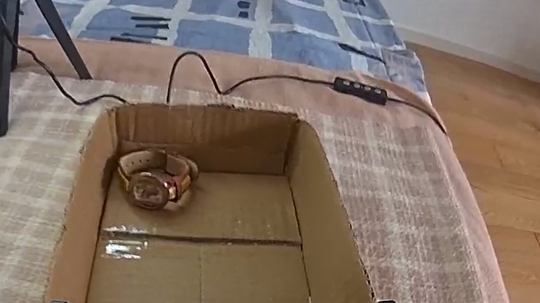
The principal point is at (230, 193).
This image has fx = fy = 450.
**Roughly where is the brown-strapped watch relative to the camera, in millimeters? Use x right, y up, z forward for the axes and give x, y, z.**
-48, 6, 328

